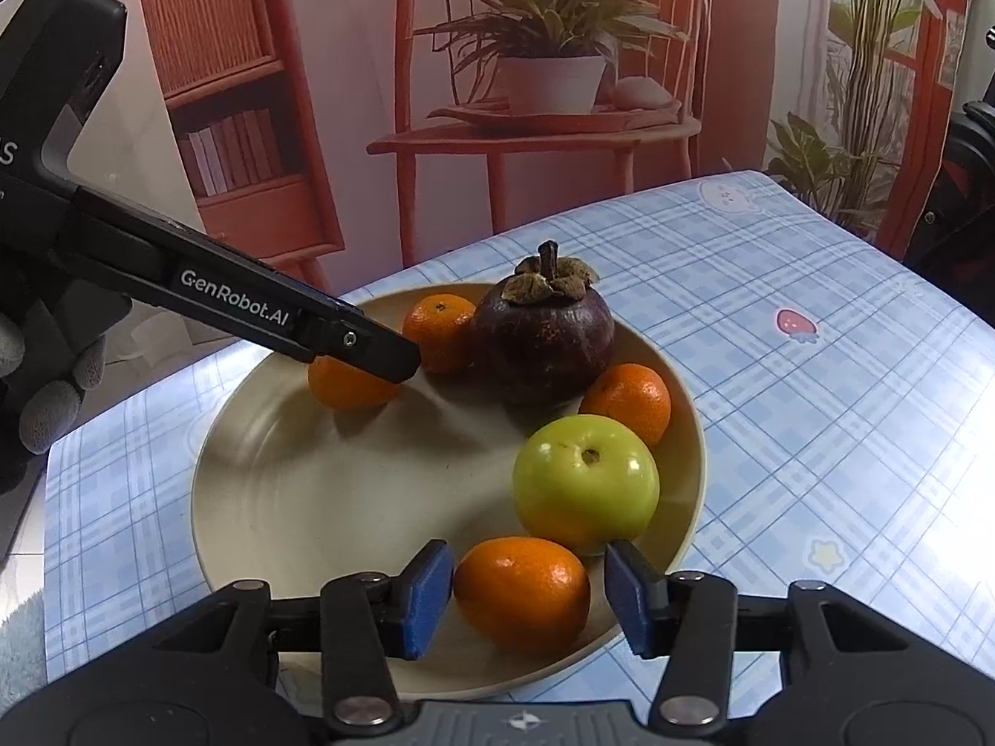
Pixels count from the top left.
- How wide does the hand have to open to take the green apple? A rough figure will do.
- Around 0.04 metres.
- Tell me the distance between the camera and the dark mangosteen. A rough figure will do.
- Around 0.20 metres.
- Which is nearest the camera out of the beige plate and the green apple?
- The green apple.
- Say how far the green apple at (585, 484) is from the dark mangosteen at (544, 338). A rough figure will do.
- Around 0.06 metres.
